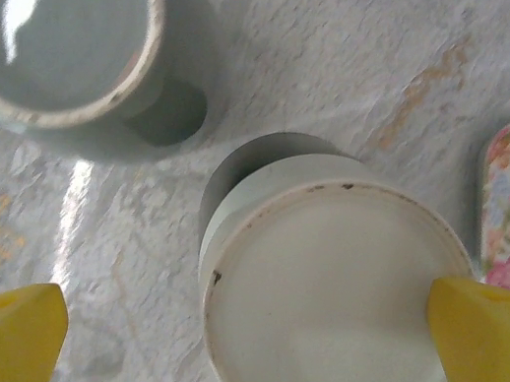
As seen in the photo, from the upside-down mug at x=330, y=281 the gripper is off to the left.
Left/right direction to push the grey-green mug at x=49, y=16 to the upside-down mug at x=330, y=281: right.
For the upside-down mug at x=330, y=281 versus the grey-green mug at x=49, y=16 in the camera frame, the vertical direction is down.
